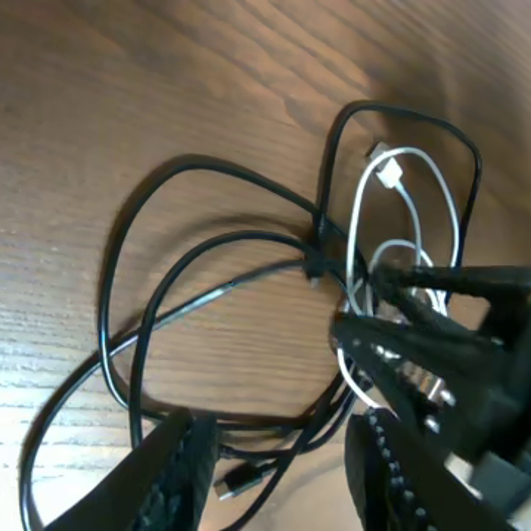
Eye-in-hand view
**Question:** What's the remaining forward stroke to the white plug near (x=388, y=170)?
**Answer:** 21.4 centimeters

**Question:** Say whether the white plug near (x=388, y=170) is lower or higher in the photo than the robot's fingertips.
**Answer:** higher

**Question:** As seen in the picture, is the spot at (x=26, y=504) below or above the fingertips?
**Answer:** below

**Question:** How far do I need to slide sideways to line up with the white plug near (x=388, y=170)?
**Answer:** 6.4 centimeters to the right

